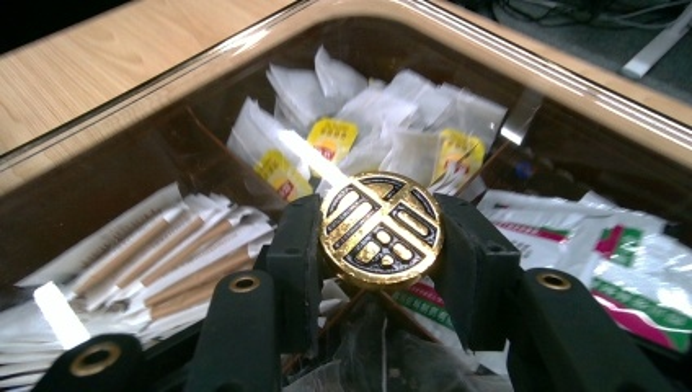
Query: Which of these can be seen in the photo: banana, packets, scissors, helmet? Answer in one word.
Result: Packets
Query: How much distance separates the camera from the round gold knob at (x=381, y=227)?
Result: 3.5 inches
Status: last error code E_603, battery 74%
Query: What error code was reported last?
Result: The last error code reported was E_603.
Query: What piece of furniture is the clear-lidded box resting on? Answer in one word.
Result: Table
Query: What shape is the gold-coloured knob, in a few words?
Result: Round, like a disc
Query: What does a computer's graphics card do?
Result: It processes and produces the images shown on the screen.
